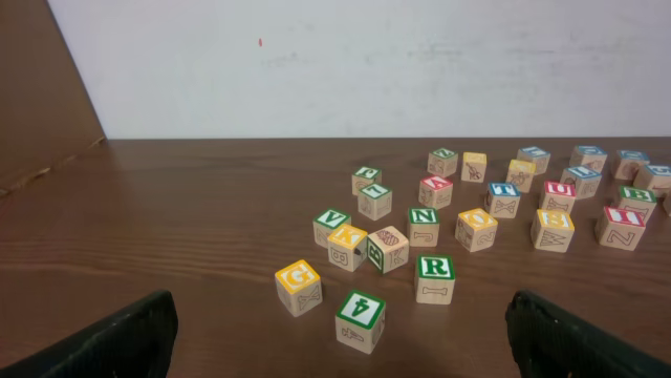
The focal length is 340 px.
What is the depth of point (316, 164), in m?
0.540
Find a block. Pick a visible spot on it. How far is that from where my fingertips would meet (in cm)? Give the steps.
Where the fingertips would meet: at (334, 310), depth ≈ 9.5 cm
Block: at (360, 316), depth ≈ 25.6 cm
Forward = object depth − fingertip depth = 25.6 − 9.5 = 16.1 cm
Right of the fingertips ≈ 1.8 cm
Down from the fingertips ≈ 6.2 cm
Total distance = √(forward² + right² + down²) = √(16.1² + 1.8² + 6.2²) = 17.3 cm
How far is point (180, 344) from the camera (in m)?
0.276
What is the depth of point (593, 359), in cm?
6.5
